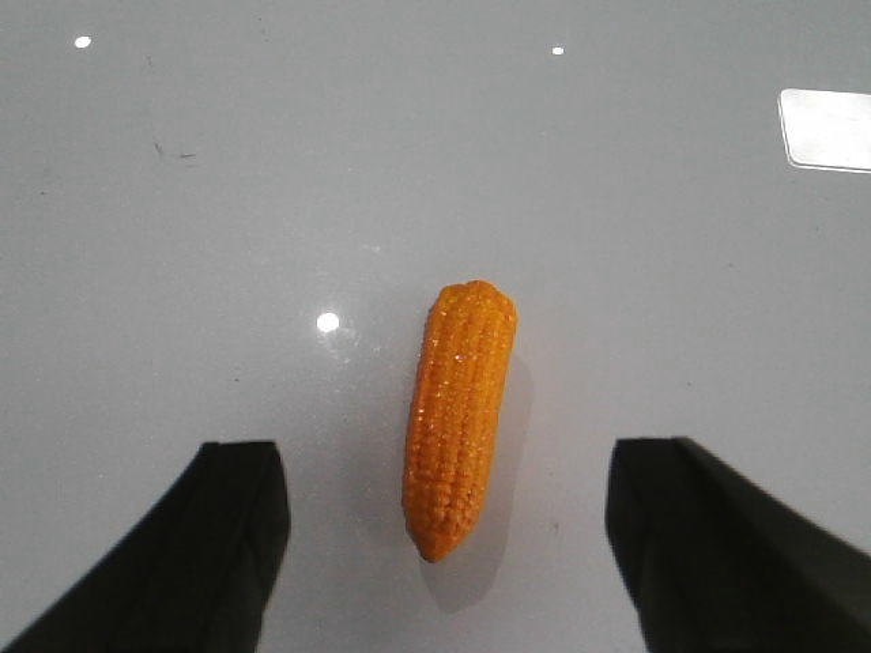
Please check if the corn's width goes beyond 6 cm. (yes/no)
no
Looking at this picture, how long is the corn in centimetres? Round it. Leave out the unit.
14
